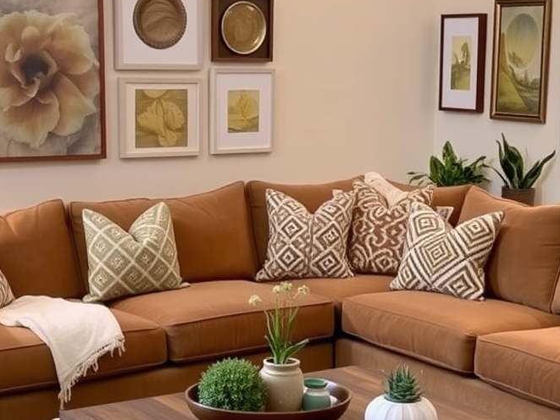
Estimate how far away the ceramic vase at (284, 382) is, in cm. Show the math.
Endpoints: (291, 358), (291, 412)
True size ≈ 13.8 cm
Size in pixels = 412 - 358 = 54 px
Focal length ≈ 1210 px
Distance = focal length × true size / size in pixels = 1210 × 13.8 / 54 = 309.2 cm
